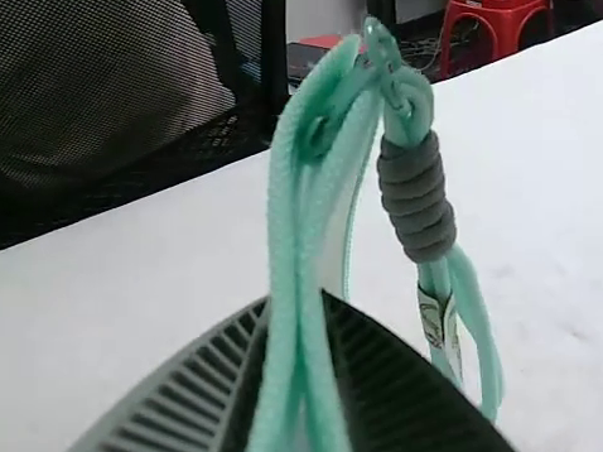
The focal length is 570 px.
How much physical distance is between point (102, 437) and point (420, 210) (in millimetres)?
101

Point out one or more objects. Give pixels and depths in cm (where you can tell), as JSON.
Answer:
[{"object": "mesh chair", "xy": [81, 57]}, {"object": "grey bead", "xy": [416, 188], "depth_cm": 15.6}, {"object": "red stool", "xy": [500, 5]}]

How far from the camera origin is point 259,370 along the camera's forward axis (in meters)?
0.11

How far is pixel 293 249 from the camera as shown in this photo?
0.12 meters

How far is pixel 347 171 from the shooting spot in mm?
138

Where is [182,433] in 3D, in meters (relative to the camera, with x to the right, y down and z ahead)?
(-0.018, 0.032, 0.091)

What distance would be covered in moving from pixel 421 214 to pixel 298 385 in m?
0.07

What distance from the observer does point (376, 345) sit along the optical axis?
4.36 inches

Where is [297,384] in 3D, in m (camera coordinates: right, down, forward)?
(-0.001, 0.030, 0.110)

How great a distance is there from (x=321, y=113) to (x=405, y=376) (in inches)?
2.67

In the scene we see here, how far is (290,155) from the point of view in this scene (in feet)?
0.45

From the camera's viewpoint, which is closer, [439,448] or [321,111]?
[439,448]

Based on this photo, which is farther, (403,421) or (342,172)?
(342,172)

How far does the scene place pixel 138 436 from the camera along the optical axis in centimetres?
9.1

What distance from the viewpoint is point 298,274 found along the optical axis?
0.12 m

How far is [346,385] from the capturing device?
102mm
